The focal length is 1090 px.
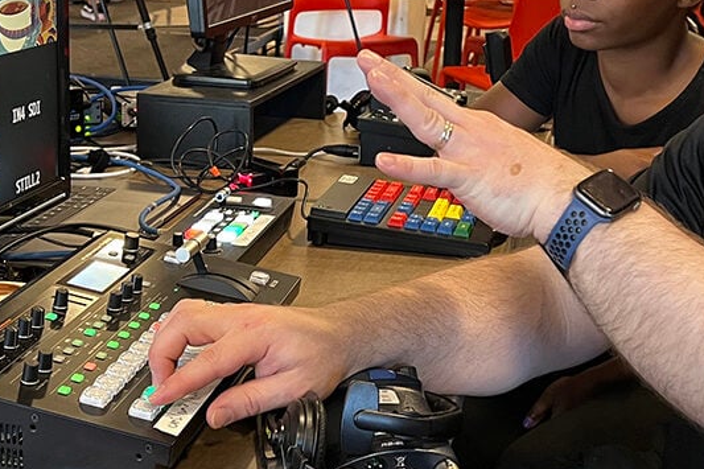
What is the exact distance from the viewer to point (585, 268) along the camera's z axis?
0.97m

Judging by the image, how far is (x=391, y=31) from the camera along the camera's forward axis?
226 inches

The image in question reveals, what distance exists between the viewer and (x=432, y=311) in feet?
3.86

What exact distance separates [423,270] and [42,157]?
490 mm

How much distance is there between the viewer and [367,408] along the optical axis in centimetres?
94

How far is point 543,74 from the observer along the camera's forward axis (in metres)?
2.23

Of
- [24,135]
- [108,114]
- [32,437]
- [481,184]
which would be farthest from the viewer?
[108,114]

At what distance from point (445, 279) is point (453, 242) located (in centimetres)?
19

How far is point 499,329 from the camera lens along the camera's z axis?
1234mm

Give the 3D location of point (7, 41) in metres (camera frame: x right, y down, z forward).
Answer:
(-0.38, -0.21, 1.18)

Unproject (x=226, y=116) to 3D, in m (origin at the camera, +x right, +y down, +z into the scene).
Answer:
(-0.20, -0.19, 1.75)

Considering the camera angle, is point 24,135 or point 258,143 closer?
point 24,135

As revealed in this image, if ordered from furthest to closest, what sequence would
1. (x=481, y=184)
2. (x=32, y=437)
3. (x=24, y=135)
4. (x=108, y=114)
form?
1. (x=108, y=114)
2. (x=24, y=135)
3. (x=481, y=184)
4. (x=32, y=437)

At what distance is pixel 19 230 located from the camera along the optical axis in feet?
4.36

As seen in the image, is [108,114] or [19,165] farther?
[108,114]

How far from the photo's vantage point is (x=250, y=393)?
0.92 meters

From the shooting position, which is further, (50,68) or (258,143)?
(258,143)

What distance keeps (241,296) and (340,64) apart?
13.9 ft

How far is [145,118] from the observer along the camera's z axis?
5.75ft

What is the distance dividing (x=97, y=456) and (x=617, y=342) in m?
0.46

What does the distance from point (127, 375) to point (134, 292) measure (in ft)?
0.53

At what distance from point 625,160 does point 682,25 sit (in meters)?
0.37

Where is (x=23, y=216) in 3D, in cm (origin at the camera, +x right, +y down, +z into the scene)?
(-38, -2, 125)
